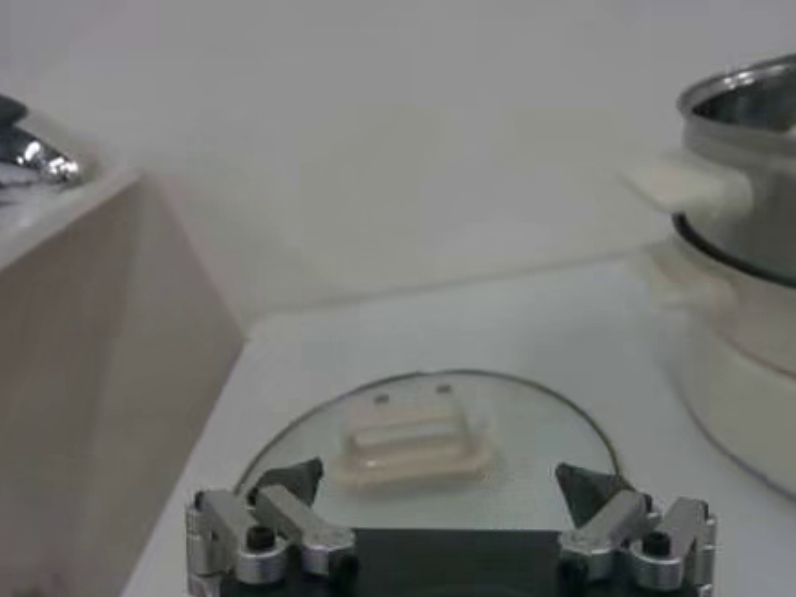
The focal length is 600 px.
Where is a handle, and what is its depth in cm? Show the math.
Position in the image: (681, 181)
Opposite edges: (623, 176), (750, 188)
Apparent span = √((750 − 623)² + (188 − 176)²) = 128 px
Physical span ≈ 7.0 cm
Depth = focal length × physical span / apparent span = 600 × 7.0 / 128 = 32.8 cm
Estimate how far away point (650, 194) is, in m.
0.320
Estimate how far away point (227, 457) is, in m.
0.498
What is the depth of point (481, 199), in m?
0.660
